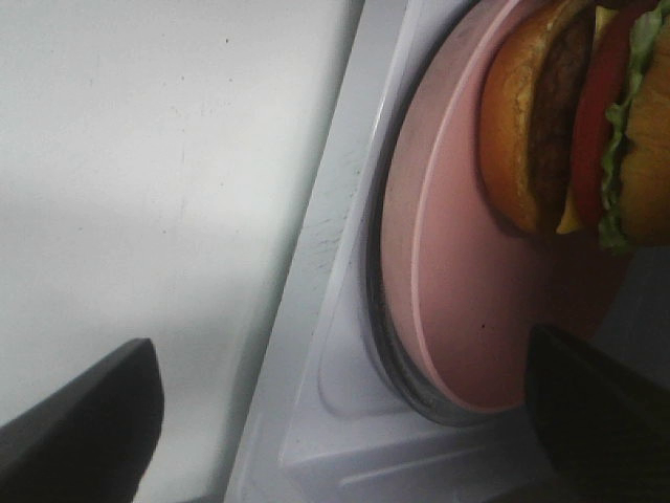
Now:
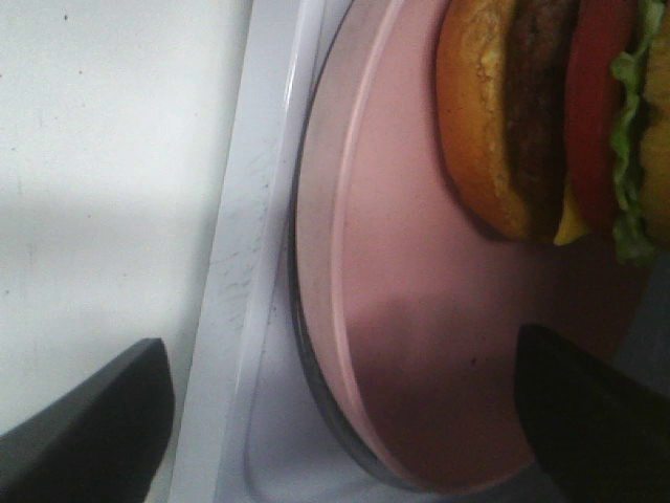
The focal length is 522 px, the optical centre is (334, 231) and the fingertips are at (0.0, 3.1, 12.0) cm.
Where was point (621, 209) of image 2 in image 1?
[605, 209]
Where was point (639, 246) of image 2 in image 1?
[615, 239]
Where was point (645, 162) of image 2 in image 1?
[623, 177]
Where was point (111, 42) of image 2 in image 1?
[252, 60]
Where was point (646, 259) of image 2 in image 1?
[619, 248]
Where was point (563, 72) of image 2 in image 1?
[573, 113]
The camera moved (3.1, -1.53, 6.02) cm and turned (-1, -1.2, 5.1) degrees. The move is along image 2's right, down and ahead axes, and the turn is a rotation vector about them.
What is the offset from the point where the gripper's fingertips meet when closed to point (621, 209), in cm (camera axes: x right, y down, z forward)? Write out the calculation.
Same point in image 1: (605, 209)
Lens distortion: small
Without the rotation = (605, 209) rotated by (1, 1.2, -5.1) degrees = (616, 175)
Shift in y = 175 − 209 = -34 px
Pixels from centre = 175 − 231 = -56 px
Depth = (focal length × move down − pixels from centre × move ahead) / shift = (522 × (-1.53) − (-56) × 6.02) / (-34) = (-798.66 − (-337.12)) / (-34) = -461.54 / (-34) = 13.6 cm
Right of the camera = (x − centre x) × depth / focal length = (621 − 334) × 13.6 / 522 = 7.5 cm
Down from the camera = (y − centre y) × depth / focal length = (209 − 231) × 13.6 / 522 = -0.6 cm
From the fingertips = (right, down, depth) − fingertips = (7.5, -0.6, 13.6) − (0.0, 3.1, 12.0) = (7.5, -3.7, 1.6) cm
Between the fingers? no
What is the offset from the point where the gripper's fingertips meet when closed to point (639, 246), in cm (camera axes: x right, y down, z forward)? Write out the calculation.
Same point in image 1: (615, 239)
Lens distortion: small
Without the rotation = (615, 239) rotated by (1, 1.2, -5.1) degrees = (629, 204)
Shift in y = 204 − 246 = -42 px
Pixels from centre = 204 − 231 = -27 px
Depth = (focal length × move down − pixels from centre × move ahead) / shift = (522 × (-1.53) − (-27) × 6.02) / (-42) = (-798.66 − (-162.54)) / (-42) = -636.12 / (-42) = 15.1 cm
Right of the camera = (x − centre x) × depth / focal length = (639 − 334) × 15.1 / 522 = 8.8 cm
Down from the camera = (y − centre y) × depth / focal length = (246 − 231) × 15.1 / 522 = 0.4 cm
From the fingertips = (right, down, depth) − fingertips = (8.8, 0.4, 15.1) − (0.0, 3.1, 12.0) = (8.8, -2.7, 3.1) cm
Between the fingers? no
